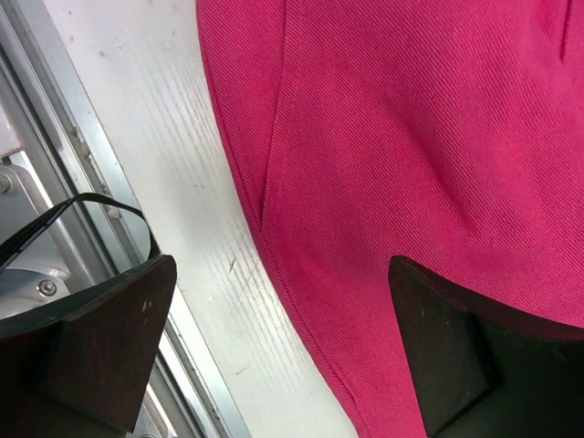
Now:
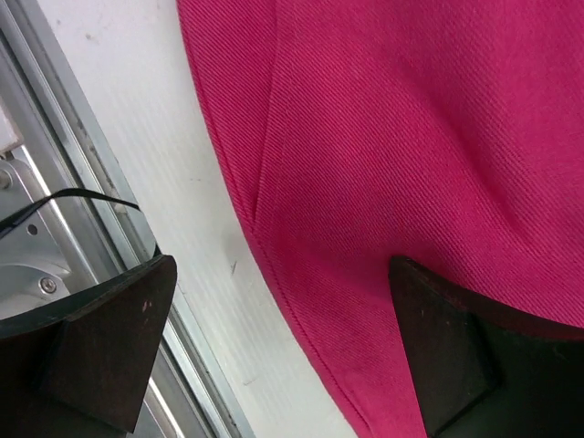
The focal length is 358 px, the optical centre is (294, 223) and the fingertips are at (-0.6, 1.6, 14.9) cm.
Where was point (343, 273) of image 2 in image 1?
[334, 264]
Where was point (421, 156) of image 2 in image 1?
[399, 169]
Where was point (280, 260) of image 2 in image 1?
[282, 256]
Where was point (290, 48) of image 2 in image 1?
[294, 79]
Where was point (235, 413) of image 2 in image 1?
[222, 406]
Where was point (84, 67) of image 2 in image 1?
[95, 82]
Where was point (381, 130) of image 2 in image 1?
[367, 149]
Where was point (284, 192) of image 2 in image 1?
[284, 197]
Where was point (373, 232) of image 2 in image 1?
[359, 231]
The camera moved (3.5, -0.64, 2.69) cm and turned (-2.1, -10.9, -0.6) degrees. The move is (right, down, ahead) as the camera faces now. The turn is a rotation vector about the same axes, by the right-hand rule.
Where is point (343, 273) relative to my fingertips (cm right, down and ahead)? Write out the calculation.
In image 1: (334, 264)
Lens distortion: small
With the camera's turn undone = (334, 264) rotated by (2.1, 10.9, 0.6) degrees = (405, 253)
Parallax in x = 405 - 343 = 62 px
Pixels from centre = 405 - 294 = 111 px
Depth = (focal length × move right - pixels from centre × move ahead) / parallax = (358 × 3.5 - 111 × 2.69) / 62 = (1253 - 298.59) / 62 = 954.41 / 62 = 15.4 cm
Right of the camera = (x - centre x) × depth / focal length = (343 - 294) × 15.4 / 358 = 2.1 cm
Down from the camera = (y - centre y) × depth / focal length = (273 - 223) × 15.4 / 358 = 2.2 cm
From the fingertips = (right, down, depth) - fingertips = (2.1, 2.2, 15.4) - (-0.6, 1.6, 14.9) = (2.7, 0.6, 0.5) cm
Is that point where the fingertips would close? maybe
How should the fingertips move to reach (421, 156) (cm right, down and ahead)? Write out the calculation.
In image 1: (399, 169)
Lens distortion: small
With the camera's turn undone = (399, 169) rotated by (2.1, 10.9, 0.6) degrees = (480, 152)
Parallax in x = 480 - 421 = 59 px
Pixels from centre = 480 - 294 = 186 px
Depth = (focal length × move right - pixels from centre × move ahead) / parallax = (358 × 3.5 - 186 × 2.69) / 59 = (1253 - 500.34) / 59 = 752.66 / 59 = 12.8 cm
Right of the camera = (x - centre x) × depth / focal length = (421 - 294) × 12.8 / 358 = 4.5 cm
Down from the camera = (y - centre y) × depth / focal length = (156 - 223) × 12.8 / 358 = -2.4 cm
From the fingertips = (right, down, depth) - fingertips = (4.5, -2.4, 12.8) - (-0.6, 1.6, 14.9) = (5.1, -4.0, -2.1) cm
Is that point where the fingertips would close? no
